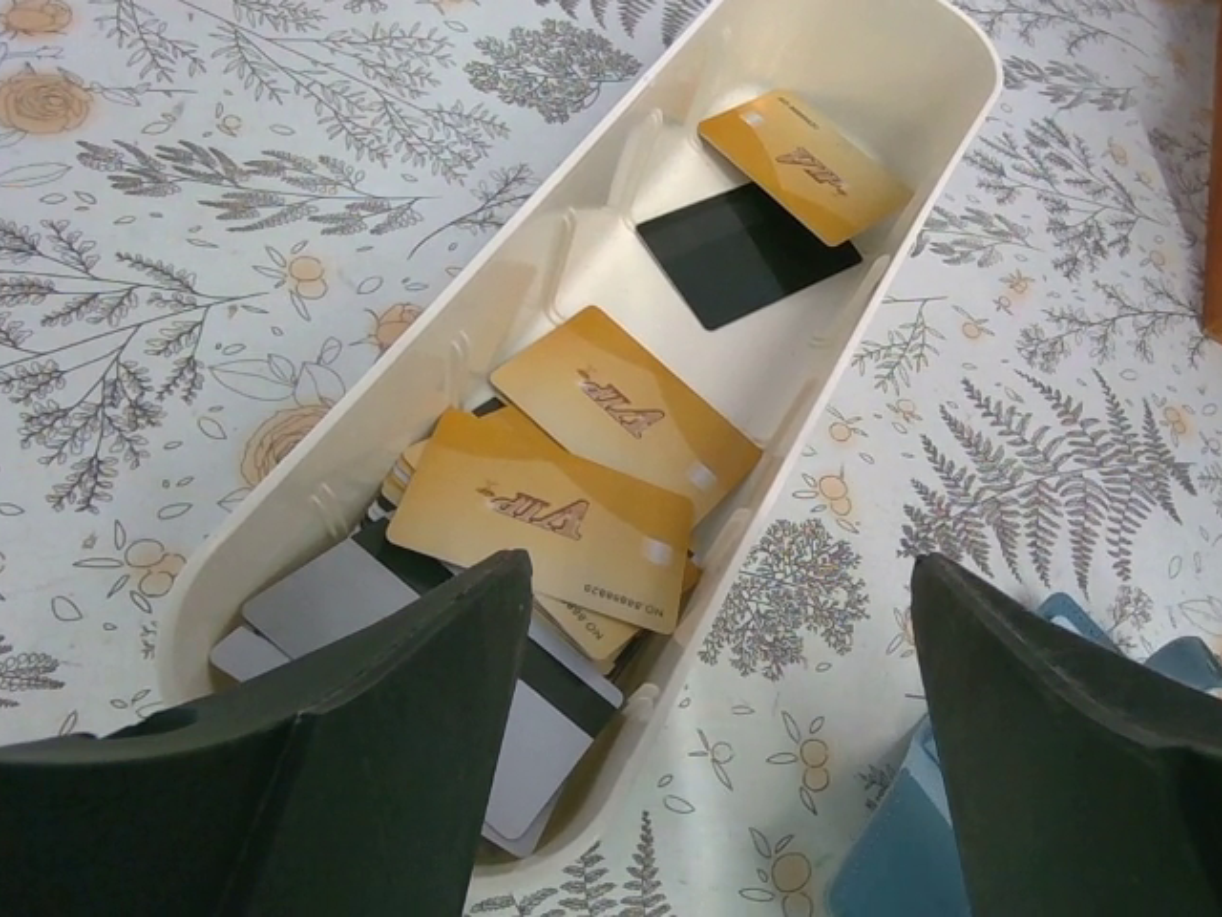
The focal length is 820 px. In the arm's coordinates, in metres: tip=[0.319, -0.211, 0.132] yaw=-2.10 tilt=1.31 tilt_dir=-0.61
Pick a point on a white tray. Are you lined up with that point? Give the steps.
White tray: at (890, 65)
Going straight down, the gripper lands at: (624, 672)
Error right in the image ~ 0.093 m
Error up in the image ~ 0.248 m
Image right, in the arm's axes = (cos(yaw), sin(yaw)) = (cos(-2.10), sin(-2.10)) = (-0.505, -0.863)
Image up, in the arm's axes = (-sin(yaw), cos(yaw)) = (0.863, -0.505)
Move = error right * image right + error up * image up = 0.093 * (-0.505, -0.863) + 0.248 * (0.863, -0.505) = (0.167, -0.205) m
Target = tip + move = (0.319, -0.211) + (0.167, -0.205) = (0.486, -0.416) m
Length of the move = sqrt(0.167**2 + (-0.205)**2) = 0.264 m
Lined up (within 0.02 m)? 0.264 >= 0.02, so no
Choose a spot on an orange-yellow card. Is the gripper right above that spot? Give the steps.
Orange-yellow card: at (774, 134)
Going straight down, the gripper lands at: (624, 672)
Error right in the image ~ 0.053 m
Error up in the image ~ 0.230 m
Image right, in the arm's axes = (cos(yaw), sin(yaw)) = (cos(-2.10), sin(-2.10)) = (-0.505, -0.863)
Image up, in the arm's axes = (-sin(yaw), cos(yaw)) = (0.863, -0.505)
Move = error right * image right + error up * image up = 0.053 * (-0.505, -0.863) + 0.230 * (0.863, -0.505) = (0.172, -0.162) m
Target = tip + move = (0.319, -0.211) + (0.172, -0.162) = (0.491, -0.373) m
Length of the move = sqrt(0.172**2 + (-0.162)**2) = 0.236 m
Lined up (within 0.02 m)? 0.236 >= 0.02, so no
